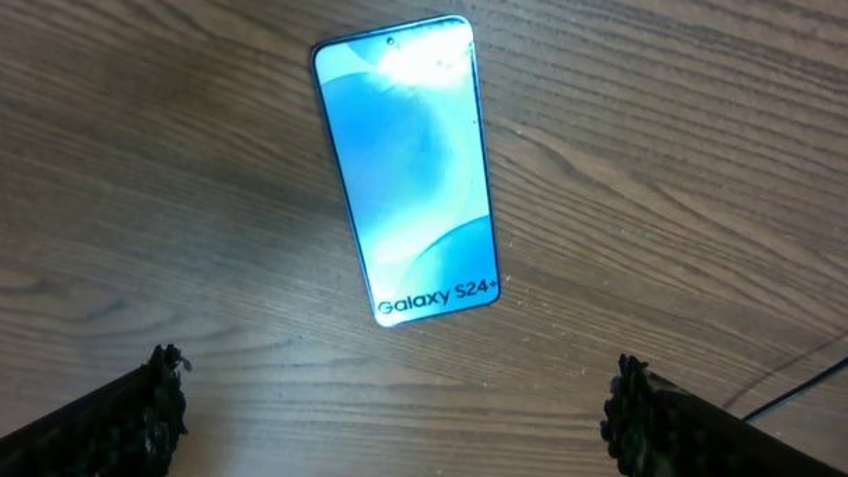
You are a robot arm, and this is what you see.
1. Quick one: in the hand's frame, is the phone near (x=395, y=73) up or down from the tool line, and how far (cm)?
Up: 4.3 cm.
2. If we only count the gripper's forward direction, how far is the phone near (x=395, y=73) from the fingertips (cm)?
15.0 cm.
